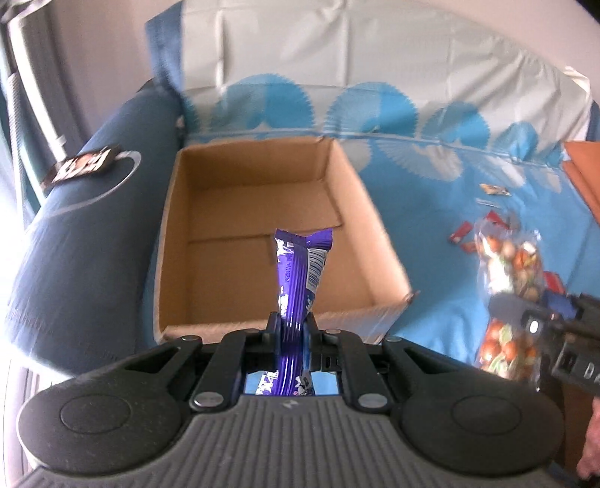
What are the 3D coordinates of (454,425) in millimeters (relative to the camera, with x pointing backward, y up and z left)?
(-45, -39, -36)

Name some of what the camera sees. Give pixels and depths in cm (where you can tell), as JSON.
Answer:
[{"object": "purple snack wrapper", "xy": [300, 278], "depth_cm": 14.6}, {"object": "orange cushion", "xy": [585, 173]}, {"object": "dark packet", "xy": [83, 165], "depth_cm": 35.6}, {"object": "dark blue bolster", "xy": [86, 225], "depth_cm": 30.9}, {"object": "open cardboard box", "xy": [173, 210], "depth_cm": 37.5}]

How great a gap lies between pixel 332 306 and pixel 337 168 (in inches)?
9.77

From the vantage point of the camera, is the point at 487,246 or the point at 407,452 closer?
the point at 407,452

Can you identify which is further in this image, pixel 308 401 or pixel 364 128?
pixel 364 128

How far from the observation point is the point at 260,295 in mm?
398

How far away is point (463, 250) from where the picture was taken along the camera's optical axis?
50.0cm

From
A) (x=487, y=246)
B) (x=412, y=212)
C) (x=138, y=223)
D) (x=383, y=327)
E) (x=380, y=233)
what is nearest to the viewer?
(x=487, y=246)

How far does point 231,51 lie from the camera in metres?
0.55

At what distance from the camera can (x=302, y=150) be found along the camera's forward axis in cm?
49.7

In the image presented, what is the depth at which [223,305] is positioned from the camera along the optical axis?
38.3cm

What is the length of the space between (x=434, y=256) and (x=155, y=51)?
0.81 m

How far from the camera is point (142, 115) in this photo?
515mm

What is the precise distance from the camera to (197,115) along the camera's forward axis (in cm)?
63.4

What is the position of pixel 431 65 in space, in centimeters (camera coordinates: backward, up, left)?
(-58.5, 51.6, -38.5)

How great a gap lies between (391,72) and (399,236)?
46.1cm

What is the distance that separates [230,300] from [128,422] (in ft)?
1.15

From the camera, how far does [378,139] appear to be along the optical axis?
704 mm
